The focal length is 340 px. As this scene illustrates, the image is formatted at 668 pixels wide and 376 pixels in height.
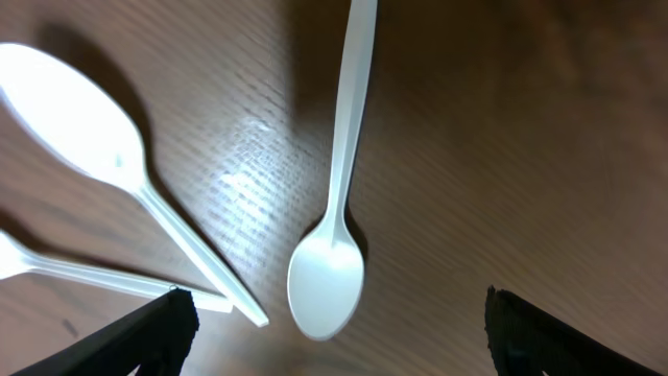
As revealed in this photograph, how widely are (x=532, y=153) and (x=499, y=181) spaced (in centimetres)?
1.9

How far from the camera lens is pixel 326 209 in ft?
0.540

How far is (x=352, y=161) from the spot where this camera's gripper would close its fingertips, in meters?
0.075

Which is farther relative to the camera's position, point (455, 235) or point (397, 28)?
point (455, 235)

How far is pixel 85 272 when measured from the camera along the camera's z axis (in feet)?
0.594

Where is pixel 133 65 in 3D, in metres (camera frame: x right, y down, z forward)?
(-0.084, -0.051, 0.137)

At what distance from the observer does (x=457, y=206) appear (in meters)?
0.163

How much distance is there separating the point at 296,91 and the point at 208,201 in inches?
2.71

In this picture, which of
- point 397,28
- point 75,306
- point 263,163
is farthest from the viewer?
point 75,306

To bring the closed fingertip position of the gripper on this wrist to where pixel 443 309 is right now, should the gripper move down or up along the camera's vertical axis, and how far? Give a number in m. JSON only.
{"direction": "down", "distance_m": 0.035}

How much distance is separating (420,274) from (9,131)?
20.5 centimetres

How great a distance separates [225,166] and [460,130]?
106 millimetres

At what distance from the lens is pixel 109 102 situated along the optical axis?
13.9cm

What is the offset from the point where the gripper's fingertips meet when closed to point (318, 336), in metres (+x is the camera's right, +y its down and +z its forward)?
(-0.010, 0.051, 0.100)

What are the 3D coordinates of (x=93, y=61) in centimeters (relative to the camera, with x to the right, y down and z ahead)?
(-10.0, -5.2, 13.7)

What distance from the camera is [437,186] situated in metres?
0.159

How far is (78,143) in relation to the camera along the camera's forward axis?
14.7 centimetres

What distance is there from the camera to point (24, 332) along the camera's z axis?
20.3 cm

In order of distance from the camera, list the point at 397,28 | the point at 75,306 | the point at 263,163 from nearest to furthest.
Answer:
the point at 397,28 → the point at 263,163 → the point at 75,306

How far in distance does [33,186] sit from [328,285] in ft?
0.498

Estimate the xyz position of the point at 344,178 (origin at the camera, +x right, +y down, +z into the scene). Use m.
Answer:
(0.003, -0.005, 0.157)

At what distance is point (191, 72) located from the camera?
138 mm

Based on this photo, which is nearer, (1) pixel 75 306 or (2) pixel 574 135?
(2) pixel 574 135

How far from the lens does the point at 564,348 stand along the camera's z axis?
63 millimetres

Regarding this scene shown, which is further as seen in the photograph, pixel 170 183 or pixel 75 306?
pixel 75 306

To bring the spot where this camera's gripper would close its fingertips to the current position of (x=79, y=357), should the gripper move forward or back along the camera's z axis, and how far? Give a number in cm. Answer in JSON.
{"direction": "back", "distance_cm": 3.8}
